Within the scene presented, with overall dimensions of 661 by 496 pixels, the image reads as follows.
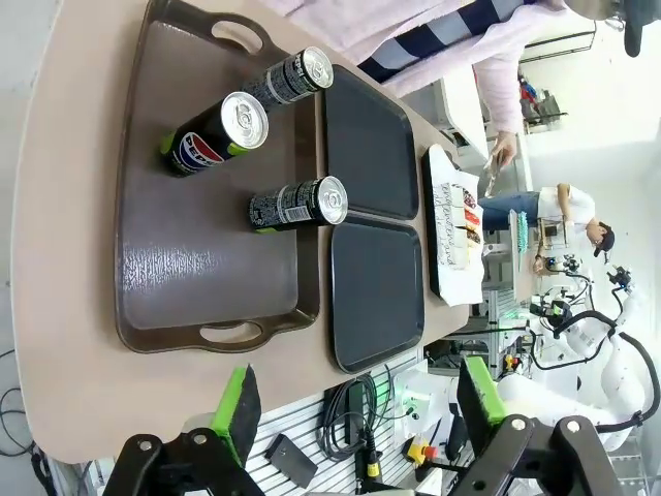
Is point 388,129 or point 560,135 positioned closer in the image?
point 388,129

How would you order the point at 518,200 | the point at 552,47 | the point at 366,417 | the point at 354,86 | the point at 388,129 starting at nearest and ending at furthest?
the point at 354,86, the point at 388,129, the point at 366,417, the point at 518,200, the point at 552,47

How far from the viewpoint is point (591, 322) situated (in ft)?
3.139

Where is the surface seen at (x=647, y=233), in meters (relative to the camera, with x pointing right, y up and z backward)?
(3.324, 0.368, -3.023)

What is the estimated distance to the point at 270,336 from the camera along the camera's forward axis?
0.433 meters

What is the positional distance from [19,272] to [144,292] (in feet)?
0.423

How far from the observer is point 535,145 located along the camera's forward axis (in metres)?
3.741

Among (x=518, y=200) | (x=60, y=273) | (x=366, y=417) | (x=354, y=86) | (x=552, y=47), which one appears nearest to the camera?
(x=60, y=273)

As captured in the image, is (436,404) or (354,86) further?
(436,404)

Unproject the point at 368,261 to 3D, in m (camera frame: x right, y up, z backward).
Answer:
(0.055, 0.010, -0.671)

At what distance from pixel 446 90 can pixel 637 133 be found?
11.518 ft

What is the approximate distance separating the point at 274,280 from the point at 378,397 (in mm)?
636

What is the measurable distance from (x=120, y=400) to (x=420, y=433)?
1.018 m

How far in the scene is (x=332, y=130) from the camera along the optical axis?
0.592 meters

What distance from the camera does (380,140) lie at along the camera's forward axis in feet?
2.385

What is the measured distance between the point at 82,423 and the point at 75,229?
0.178m

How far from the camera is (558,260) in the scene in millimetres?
2959

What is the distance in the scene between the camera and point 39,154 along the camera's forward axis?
0.243 meters

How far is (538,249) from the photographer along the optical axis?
118.67 inches

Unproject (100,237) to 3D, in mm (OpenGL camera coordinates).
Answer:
(-220, 28, -298)

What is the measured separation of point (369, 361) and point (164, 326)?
40.8cm

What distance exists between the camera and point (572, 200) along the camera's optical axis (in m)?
2.724

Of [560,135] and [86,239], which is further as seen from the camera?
[560,135]
